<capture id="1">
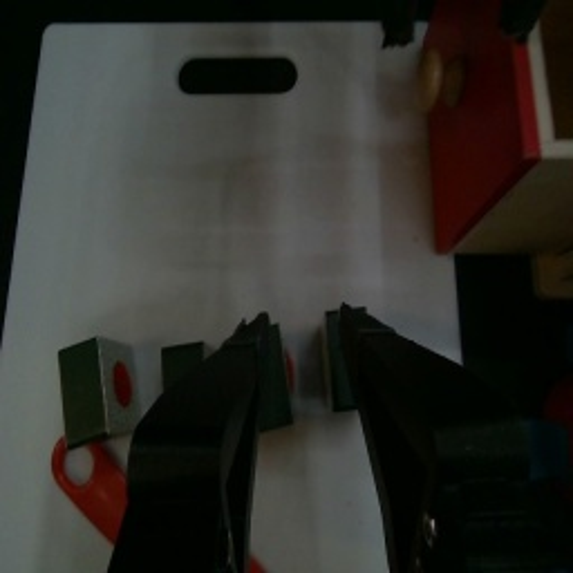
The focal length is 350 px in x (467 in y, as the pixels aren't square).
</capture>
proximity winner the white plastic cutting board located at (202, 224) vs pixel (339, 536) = pixel (339, 536)
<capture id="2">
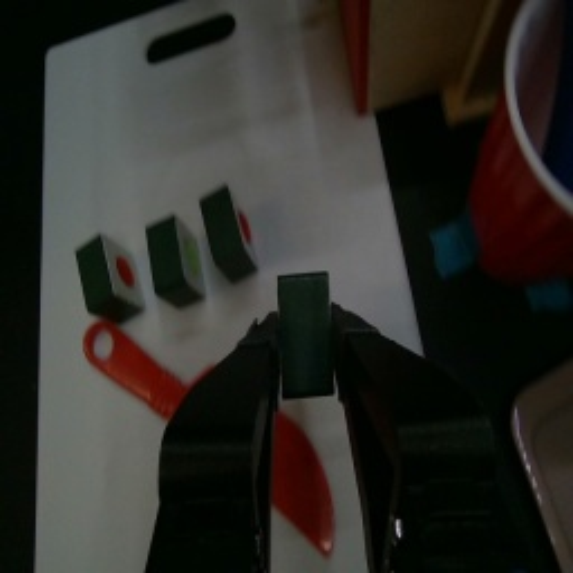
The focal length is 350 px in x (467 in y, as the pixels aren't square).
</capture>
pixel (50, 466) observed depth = 0.236 m
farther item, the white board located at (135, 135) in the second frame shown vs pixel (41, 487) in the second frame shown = the white board located at (135, 135) in the second frame shown
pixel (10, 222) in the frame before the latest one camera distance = 0.222 m
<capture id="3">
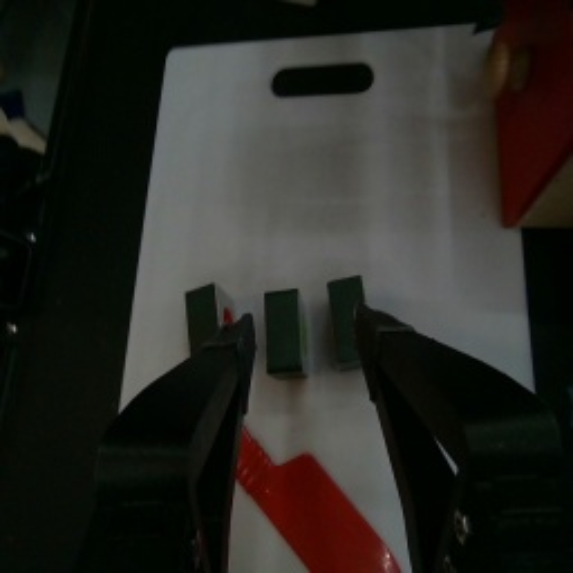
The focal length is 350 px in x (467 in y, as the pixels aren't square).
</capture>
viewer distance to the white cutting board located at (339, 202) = 0.239 m
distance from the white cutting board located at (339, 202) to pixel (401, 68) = 0.092 m
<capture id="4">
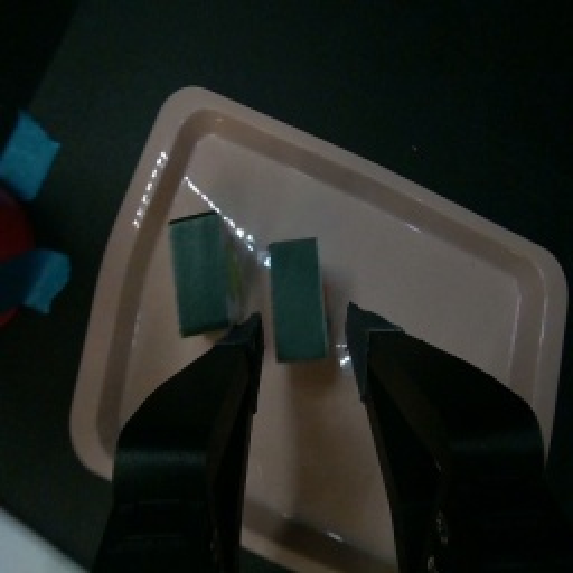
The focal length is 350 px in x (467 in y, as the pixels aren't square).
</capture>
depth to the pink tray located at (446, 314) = 0.192 m
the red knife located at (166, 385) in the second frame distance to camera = 0.235 m
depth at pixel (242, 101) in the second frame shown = 0.273 m
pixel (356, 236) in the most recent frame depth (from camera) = 0.196 m
